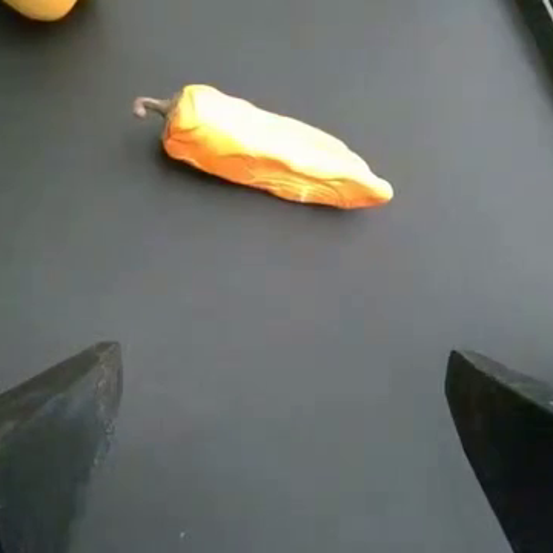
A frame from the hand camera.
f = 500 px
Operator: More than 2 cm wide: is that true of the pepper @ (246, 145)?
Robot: Yes.
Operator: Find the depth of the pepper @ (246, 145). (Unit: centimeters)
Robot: About 24 cm.
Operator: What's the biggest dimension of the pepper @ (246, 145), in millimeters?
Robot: About 139 mm.
